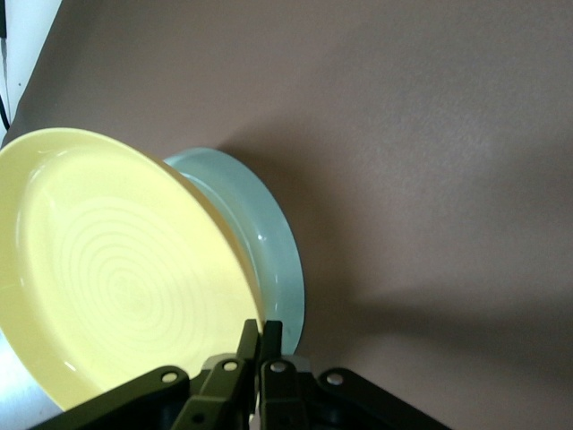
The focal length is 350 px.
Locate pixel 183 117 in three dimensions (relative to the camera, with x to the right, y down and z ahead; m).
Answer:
(-0.076, -0.071, 0.248)

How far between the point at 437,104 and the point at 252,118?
107 millimetres

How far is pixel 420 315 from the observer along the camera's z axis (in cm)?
16.3

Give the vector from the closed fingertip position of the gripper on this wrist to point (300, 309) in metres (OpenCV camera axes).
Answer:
(0.018, -0.005, 0.041)

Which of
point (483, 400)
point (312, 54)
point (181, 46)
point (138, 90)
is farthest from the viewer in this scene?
point (138, 90)

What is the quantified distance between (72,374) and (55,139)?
0.153 metres

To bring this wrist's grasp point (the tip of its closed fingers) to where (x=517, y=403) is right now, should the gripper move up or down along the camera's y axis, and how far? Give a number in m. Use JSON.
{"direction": "down", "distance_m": 0.018}

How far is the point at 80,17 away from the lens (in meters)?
0.318

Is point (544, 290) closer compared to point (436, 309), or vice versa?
point (544, 290)

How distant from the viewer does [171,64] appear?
9.77 inches

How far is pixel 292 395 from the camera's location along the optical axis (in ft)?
0.325

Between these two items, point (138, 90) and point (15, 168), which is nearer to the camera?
point (15, 168)

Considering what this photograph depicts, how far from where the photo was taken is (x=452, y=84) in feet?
0.468

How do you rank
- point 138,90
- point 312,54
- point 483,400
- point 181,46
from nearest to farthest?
1. point 483,400
2. point 312,54
3. point 181,46
4. point 138,90

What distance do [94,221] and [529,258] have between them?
21.1 cm

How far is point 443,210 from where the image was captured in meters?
0.151

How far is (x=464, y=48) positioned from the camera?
138 millimetres

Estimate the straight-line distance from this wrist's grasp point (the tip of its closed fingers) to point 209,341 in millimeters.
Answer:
40

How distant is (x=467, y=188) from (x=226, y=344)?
0.139 metres

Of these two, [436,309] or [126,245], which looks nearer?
[436,309]

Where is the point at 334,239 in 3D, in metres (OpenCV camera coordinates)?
(0.024, 0.012, 0.187)

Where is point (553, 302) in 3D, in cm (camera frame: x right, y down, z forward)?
(10.2, 3.3, 13.2)

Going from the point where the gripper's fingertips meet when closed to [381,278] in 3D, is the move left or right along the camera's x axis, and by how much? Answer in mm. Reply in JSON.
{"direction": "right", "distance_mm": 57}

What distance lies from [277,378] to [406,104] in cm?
12.5

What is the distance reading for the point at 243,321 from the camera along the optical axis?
0.172 meters

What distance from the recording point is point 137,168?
0.166 metres

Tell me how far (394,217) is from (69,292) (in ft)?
0.664
